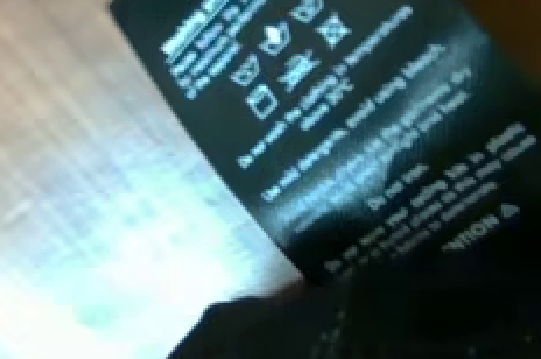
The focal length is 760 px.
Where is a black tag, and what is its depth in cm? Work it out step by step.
Pixel: (388, 145)
Endpoints: (242, 201), (460, 7)
Span in the image = √((460 − 242)² + (201 − 7)²) = 292 px
True span ≈ 3.2 cm
Depth = focal length × true span ÷ span in the image = 760 × 3.2 ÷ 292 = 8.3 cm
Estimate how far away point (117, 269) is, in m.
0.103
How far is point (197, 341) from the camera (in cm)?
10.0
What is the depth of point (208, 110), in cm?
8.8
